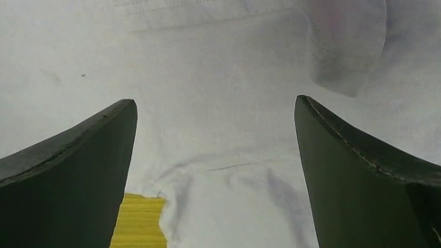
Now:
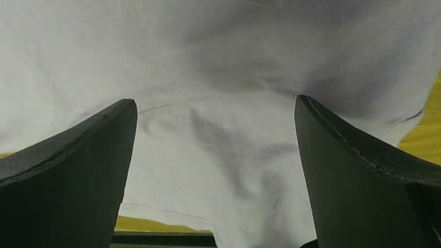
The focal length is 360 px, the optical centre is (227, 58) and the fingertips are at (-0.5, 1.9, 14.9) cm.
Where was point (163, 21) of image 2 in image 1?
[260, 99]
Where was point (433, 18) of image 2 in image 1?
out of view
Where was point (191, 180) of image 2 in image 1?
[256, 233]
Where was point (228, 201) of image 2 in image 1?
out of view
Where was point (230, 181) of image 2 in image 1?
[294, 235]
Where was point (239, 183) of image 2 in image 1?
[302, 237]
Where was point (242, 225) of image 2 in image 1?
out of view
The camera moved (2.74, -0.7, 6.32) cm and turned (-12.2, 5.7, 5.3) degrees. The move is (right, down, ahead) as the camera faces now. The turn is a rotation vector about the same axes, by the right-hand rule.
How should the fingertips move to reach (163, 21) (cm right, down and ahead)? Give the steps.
Match in image 1: (260, 99)
Lens distortion: small
Corrected for the turn = (260, 99) rotated by (12.2, -5.7, -5.3) degrees = (224, 21)
Shift in x = 224 - 163 = 61 px
Pixels from centre = 224 - 227 = -3 px
Depth = (focal length * move right - pixels from centre * move ahead) / shift = (360 * 2.74 - (-3) * 6.32) / 61 = (986.4 - (-18.96)) / 61 = 1005.36 / 61 = 16.5 cm
Right of the camera = (x - centre x) * depth / focal length = (163 - 227) * 16.5 / 360 = -2.9 cm
Down from the camera = (y - centre y) * depth / focal length = (21 - 58) * 16.5 / 360 = -1.7 cm
Offset = (right, down, depth) - fingertips = (-2.9, -1.7, 16.5) - (-0.5, 1.9, 14.9) = (-2.4, -3.6, 1.6) cm
Between the fingers? no
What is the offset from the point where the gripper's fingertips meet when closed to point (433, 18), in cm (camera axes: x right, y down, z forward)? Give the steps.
Match in image 1: out of view, so can't triangulate
Depth by eye ~ 12.9 cm
Right of the camera = (x - centre x) * depth / focal length = (433 - 227) * 12.9 / 360 = 7.4 cm
Down from the camera = (y - centre y) * depth / focal length = (18 - 58) * 12.9 / 360 = -1.4 cm
Offset = (right, down, depth) - fingertips = (7.4, -1.4, 12.9) - (-0.5, 1.9, 14.9) = (7.9, -3.3, -2.0) cm
Between the fingers? no
